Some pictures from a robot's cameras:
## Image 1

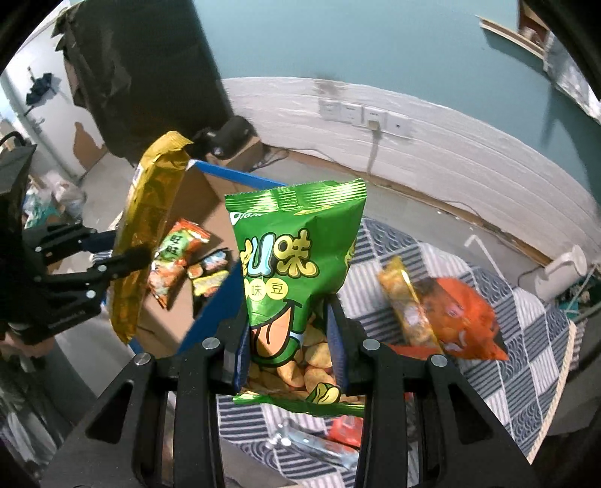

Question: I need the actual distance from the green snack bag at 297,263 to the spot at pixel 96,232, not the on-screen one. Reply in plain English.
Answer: The spot at pixel 96,232 lies at a distance from the green snack bag at 297,263 of about 191 mm.

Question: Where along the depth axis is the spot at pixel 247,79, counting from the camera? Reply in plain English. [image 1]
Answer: Measured from the camera, the spot at pixel 247,79 is 795 mm away.

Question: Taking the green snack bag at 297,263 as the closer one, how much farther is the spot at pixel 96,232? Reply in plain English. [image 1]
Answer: The range offset of the spot at pixel 96,232 beyond the green snack bag at 297,263 is 57 mm.

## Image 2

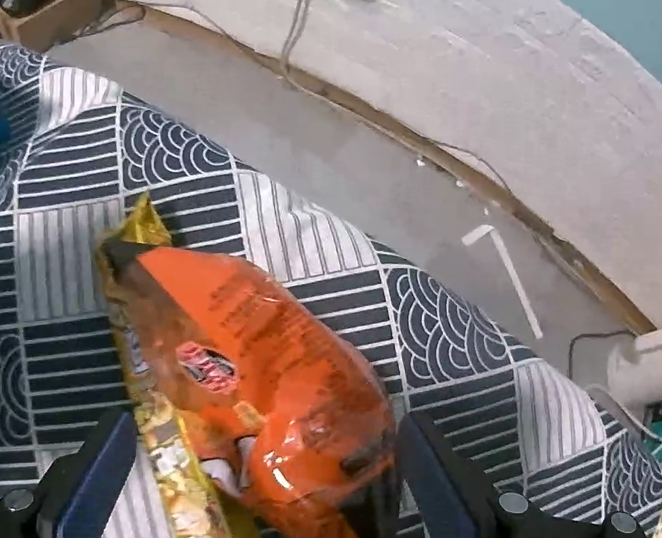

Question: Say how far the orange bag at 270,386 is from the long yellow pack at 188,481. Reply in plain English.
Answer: A straight line from the orange bag at 270,386 to the long yellow pack at 188,481 would be 76 mm long.

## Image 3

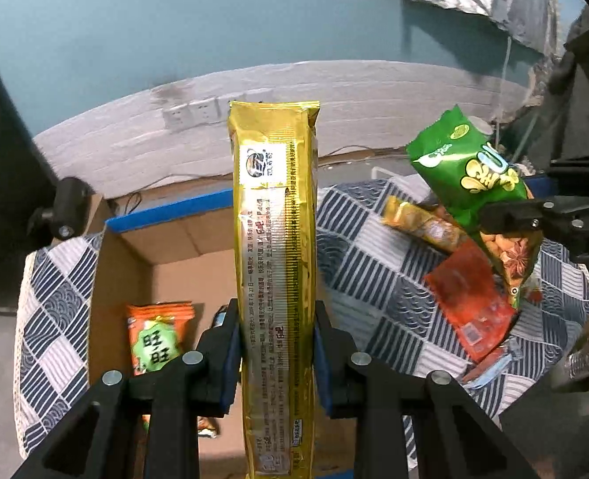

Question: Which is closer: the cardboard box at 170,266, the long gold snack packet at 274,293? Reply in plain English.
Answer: In the depth comparison of the cardboard box at 170,266 and the long gold snack packet at 274,293, the closer one is the long gold snack packet.

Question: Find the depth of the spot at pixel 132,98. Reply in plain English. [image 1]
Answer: Relative to the camera, the spot at pixel 132,98 sits at a depth of 590 mm.

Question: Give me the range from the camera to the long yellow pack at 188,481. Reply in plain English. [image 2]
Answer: From where the picture was taken, the long yellow pack at 188,481 is about 171 mm away.

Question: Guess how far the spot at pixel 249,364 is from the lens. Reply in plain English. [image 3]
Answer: The spot at pixel 249,364 has a depth from the camera of 97 mm.

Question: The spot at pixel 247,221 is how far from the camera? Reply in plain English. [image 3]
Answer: The distance between the lens and the spot at pixel 247,221 is 99 mm.

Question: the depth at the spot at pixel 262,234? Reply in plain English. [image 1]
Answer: The estimated depth of the spot at pixel 262,234 from the camera is 102 mm.

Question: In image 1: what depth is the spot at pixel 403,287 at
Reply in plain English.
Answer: The range from the camera to the spot at pixel 403,287 is 284 mm.

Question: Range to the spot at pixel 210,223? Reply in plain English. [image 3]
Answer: The range from the camera to the spot at pixel 210,223 is 325 mm.

